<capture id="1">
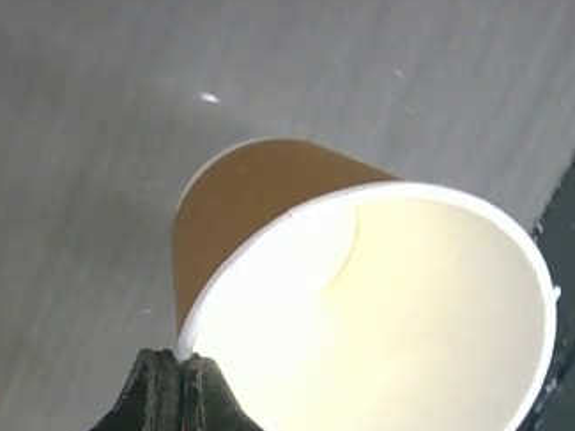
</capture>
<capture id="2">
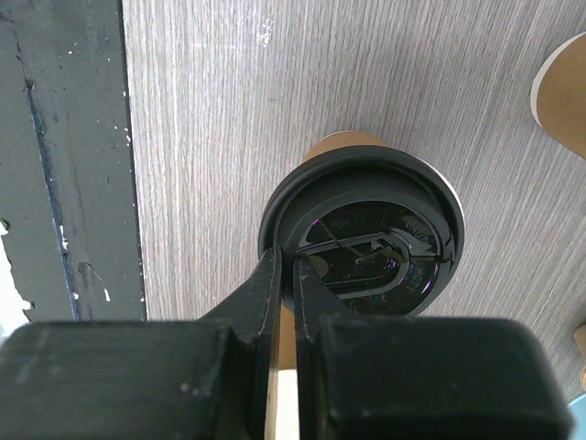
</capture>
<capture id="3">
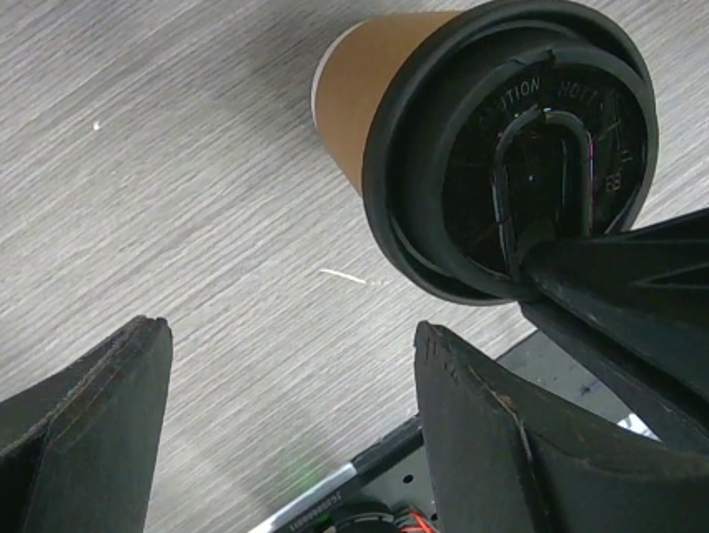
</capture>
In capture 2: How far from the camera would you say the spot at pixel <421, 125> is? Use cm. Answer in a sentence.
The camera is separated from the spot at pixel <421, 125> by 22.9 centimeters.
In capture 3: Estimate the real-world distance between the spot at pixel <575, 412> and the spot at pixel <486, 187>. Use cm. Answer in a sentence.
distance from the spot at pixel <575, 412> to the spot at pixel <486, 187> is roughly 9.1 centimeters
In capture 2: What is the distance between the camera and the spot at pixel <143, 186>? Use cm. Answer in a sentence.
From where the picture was taken, the spot at pixel <143, 186> is about 25.3 centimeters away.
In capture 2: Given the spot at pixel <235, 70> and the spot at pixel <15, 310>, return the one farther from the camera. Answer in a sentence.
Seen from the camera, of the spot at pixel <235, 70> and the spot at pixel <15, 310> the further one is the spot at pixel <15, 310>.
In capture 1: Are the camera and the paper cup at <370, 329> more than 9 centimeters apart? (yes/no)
Yes
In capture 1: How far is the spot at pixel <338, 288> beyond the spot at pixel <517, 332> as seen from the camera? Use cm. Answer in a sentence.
The depth gap between the spot at pixel <517, 332> and the farther spot at pixel <338, 288> is 6.1 centimeters.
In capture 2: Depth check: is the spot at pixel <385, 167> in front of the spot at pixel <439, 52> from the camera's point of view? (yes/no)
Yes
